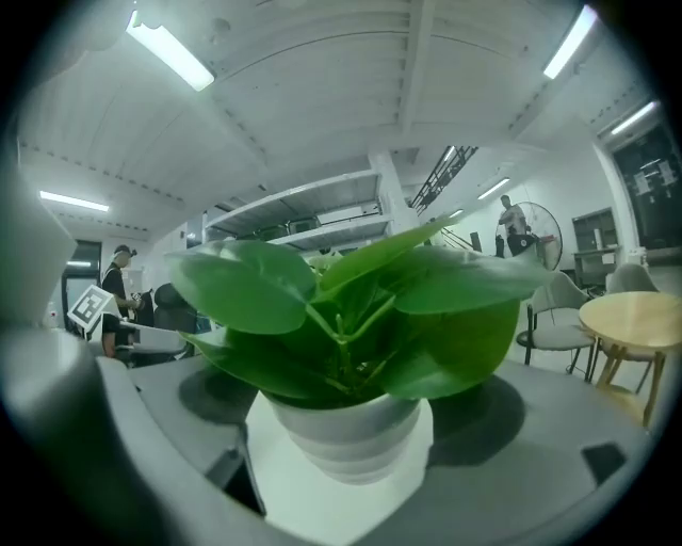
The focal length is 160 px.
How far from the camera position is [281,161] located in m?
1.952

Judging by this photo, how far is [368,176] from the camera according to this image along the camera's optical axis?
123.2 cm

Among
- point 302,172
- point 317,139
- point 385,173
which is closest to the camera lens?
point 385,173

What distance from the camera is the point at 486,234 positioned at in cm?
344.5

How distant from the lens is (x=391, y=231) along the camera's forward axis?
1.527m

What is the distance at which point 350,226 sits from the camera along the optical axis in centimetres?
118.2

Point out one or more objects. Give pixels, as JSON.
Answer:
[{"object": "white pot", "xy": [346, 433]}]

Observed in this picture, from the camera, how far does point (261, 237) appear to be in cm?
144.1

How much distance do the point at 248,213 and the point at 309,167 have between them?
3.741 ft

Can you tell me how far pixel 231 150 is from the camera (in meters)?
1.547

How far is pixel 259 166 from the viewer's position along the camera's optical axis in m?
1.908

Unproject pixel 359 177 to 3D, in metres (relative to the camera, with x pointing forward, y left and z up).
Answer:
(1.228, -0.168, 0.779)

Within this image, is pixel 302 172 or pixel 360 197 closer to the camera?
pixel 360 197

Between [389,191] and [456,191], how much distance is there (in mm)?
4130

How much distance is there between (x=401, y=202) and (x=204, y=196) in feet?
10.156

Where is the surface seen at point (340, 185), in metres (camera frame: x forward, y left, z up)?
(1.336, -0.008, 0.766)

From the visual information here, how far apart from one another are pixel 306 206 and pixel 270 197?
40.8 centimetres

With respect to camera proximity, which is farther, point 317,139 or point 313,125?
point 317,139
